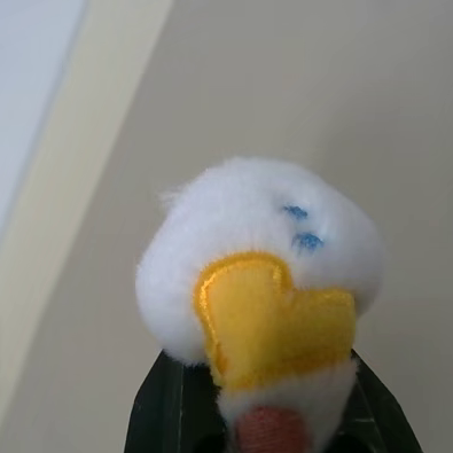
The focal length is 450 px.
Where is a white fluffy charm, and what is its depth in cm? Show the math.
Pixel: (260, 268)
Edges: (140, 308), (350, 358)
Size in pixels = √((350 - 140)² + (358 - 308)²) = 216 px
Actual size ≈ 3.1 cm
Depth = focal length · actual size / size in pixels = 450 · 3.1 / 216 = 6.5 cm
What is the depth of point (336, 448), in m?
0.063
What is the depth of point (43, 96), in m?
0.526
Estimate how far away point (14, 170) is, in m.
0.547
